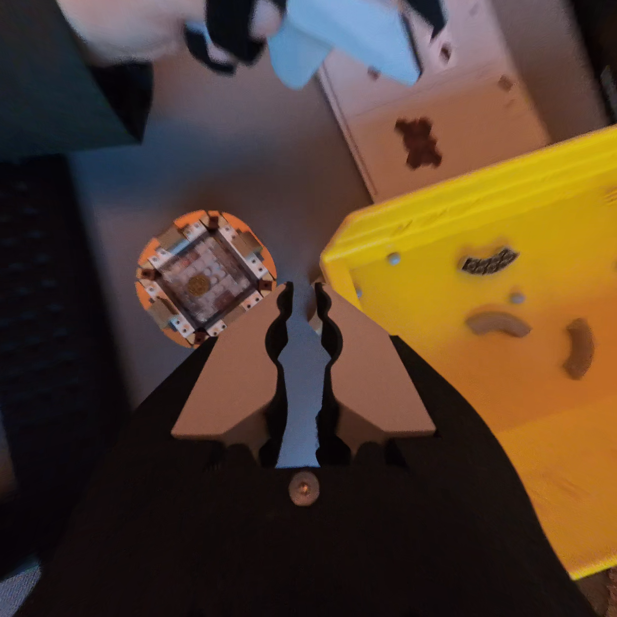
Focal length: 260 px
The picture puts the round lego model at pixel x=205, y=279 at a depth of 193mm.
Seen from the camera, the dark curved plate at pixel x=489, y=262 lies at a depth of 230mm.
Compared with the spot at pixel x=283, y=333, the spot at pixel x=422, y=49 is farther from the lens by 140mm.
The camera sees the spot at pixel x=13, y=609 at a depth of 243mm.
